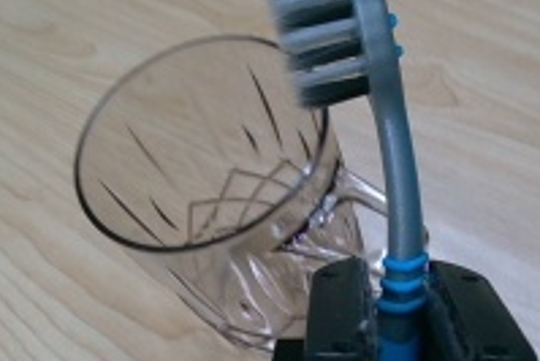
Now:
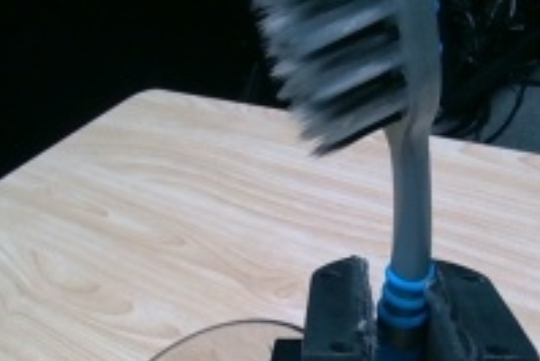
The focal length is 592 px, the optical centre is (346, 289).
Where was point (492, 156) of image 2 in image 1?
out of view
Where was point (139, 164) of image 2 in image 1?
out of view
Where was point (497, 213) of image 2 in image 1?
out of view
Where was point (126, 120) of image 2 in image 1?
out of view
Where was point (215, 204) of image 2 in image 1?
out of view
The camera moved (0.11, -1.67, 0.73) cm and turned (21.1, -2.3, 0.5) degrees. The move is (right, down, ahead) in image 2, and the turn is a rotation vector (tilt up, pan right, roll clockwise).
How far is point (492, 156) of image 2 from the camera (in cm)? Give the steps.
Same point in image 1: out of view, so can't triangulate
Depth by eye ≈ 41.1 cm
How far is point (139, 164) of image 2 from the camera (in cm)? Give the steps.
Same point in image 1: out of view, so can't triangulate
Depth by eye ≈ 52.6 cm
